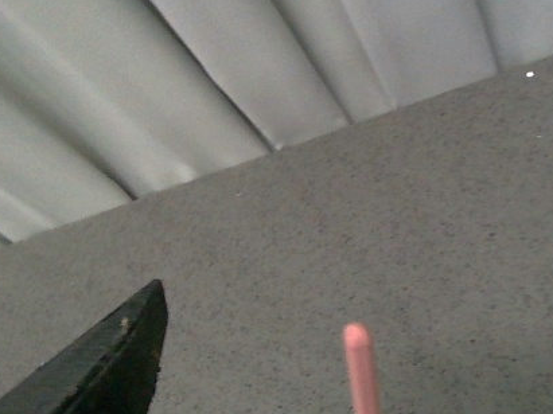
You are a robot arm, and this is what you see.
1. If I'm looking through this camera, how far away is the spot at x=163, y=209?
58.2 cm
2. Where along the depth axis is the spot at x=163, y=242, counting from the camera?
55.2 cm
3. camera to the spot at x=37, y=184 distance pls
60.3 cm
4. From the camera's point of view, is the spot at x=439, y=42 more than 90 cm away?
Nope
5. Depth to the spot at x=116, y=55, please.
45.2 cm
